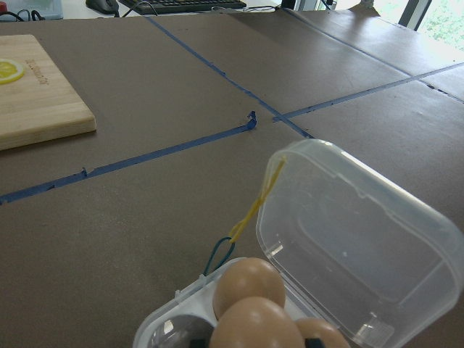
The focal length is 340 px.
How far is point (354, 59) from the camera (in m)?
0.714
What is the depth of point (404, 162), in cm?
43.4
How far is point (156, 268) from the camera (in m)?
0.252
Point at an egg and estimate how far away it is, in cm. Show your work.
Position in the image: (251, 277)
Edge pixels: (214, 291), (281, 279)
Size in pixels = √((281 - 214)² + (291 - 279)²) = 68 px
Real size ≈ 4.0 cm
Distance = focal length × real size / size in pixels = 340 × 4.0 / 68 = 20.0 cm
